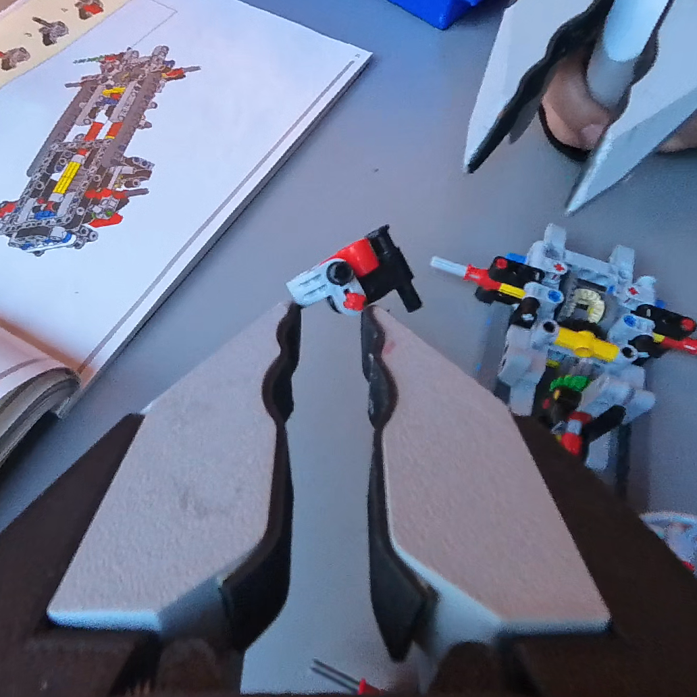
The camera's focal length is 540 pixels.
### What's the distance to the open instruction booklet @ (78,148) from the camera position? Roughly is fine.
Roughly 269mm.

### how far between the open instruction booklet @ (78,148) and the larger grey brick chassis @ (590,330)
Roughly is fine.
Looks like 255mm.

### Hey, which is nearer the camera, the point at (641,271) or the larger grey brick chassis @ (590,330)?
I'd say the larger grey brick chassis @ (590,330).

